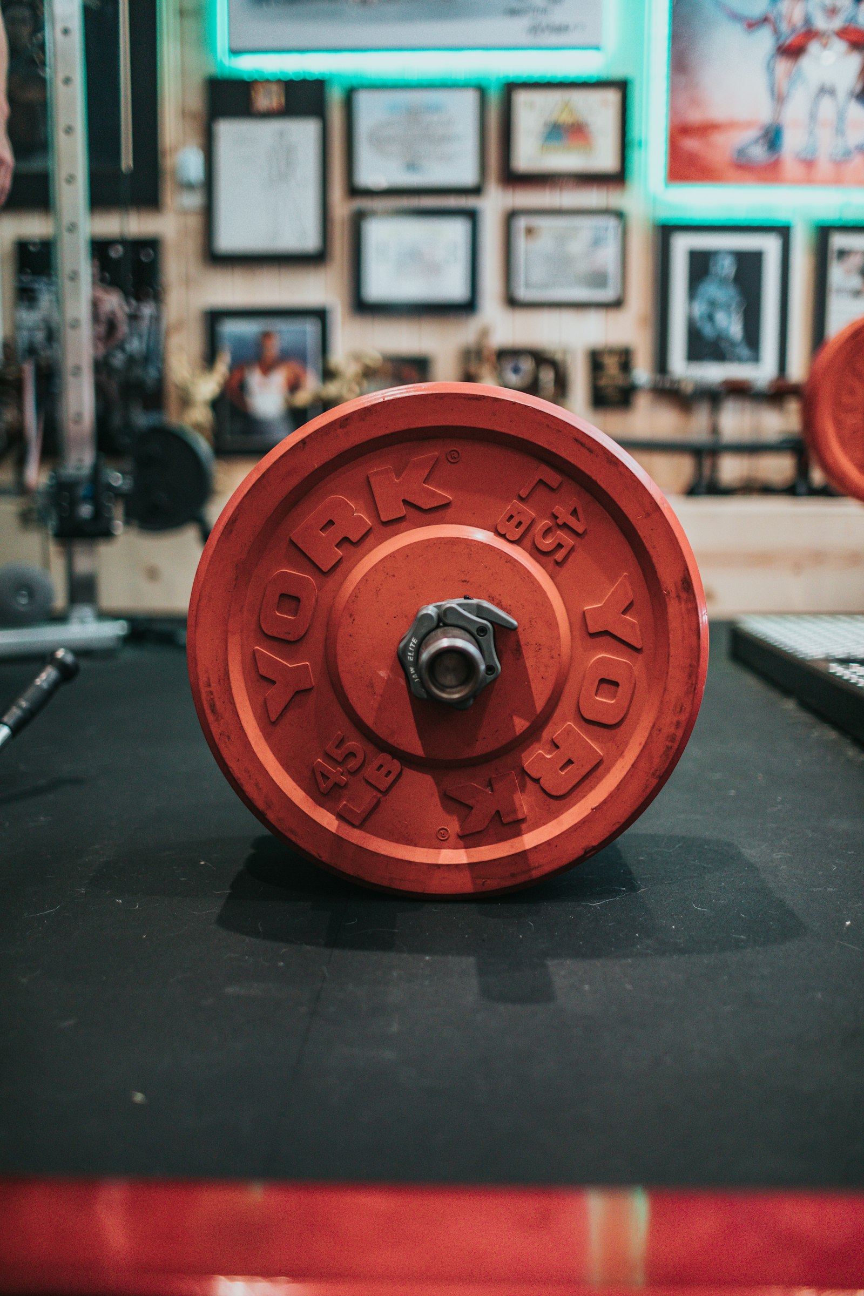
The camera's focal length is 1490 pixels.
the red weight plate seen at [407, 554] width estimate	0.45 m.
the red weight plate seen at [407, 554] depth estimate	1.29 m.
